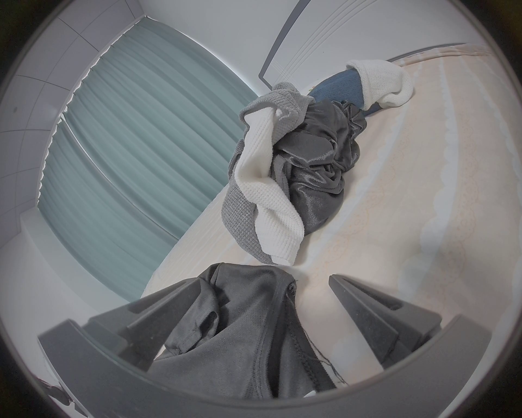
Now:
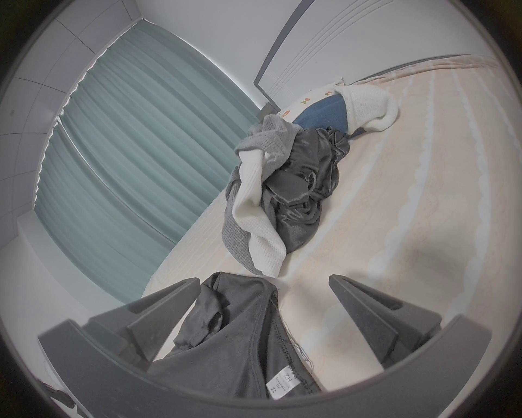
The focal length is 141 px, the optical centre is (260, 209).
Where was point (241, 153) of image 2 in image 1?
[247, 116]
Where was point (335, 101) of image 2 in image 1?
[348, 74]
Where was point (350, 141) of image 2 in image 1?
[366, 118]
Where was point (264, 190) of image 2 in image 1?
[275, 155]
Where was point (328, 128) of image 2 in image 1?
[342, 101]
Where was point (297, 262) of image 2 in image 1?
[320, 244]
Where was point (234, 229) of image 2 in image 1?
[237, 204]
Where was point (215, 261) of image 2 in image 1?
[216, 252]
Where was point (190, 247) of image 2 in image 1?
[192, 241]
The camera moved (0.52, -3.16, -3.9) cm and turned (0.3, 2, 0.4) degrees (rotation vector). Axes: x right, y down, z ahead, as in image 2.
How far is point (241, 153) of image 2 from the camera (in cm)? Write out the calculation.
Same point in image 1: (247, 116)
Lens distortion: too large to triangulate
Depth ≈ 18.9 cm
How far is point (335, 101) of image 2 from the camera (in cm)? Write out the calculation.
Same point in image 1: (348, 74)
Lens distortion: too large to triangulate
Depth ≈ 19.8 cm
